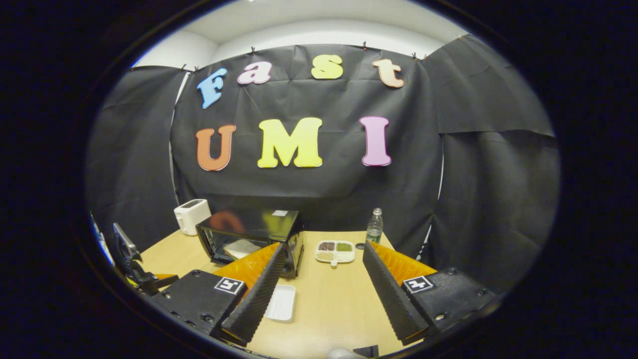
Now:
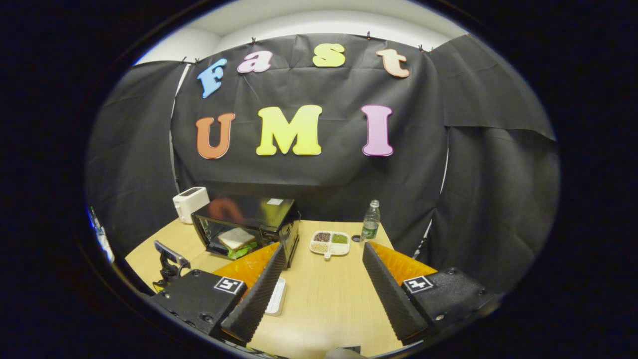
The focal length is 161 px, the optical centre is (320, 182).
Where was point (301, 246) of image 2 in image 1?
[306, 255]
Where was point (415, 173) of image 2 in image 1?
[413, 181]
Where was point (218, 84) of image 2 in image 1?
[218, 94]
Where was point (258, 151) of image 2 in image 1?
[259, 164]
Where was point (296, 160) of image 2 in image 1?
[297, 173]
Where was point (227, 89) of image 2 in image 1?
[227, 101]
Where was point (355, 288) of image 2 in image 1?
[363, 293]
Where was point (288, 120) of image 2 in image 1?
[289, 133]
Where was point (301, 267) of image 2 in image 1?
[309, 275]
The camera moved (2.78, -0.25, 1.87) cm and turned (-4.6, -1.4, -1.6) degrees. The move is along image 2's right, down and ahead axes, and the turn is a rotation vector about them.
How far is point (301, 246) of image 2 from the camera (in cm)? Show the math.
In image 1: (306, 255)
Lens distortion: too large to triangulate
Estimated depth ~ 58.1 cm
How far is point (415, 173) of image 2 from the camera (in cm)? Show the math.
In image 1: (413, 181)
Lens distortion: too large to triangulate
Estimated depth ~ 75.2 cm
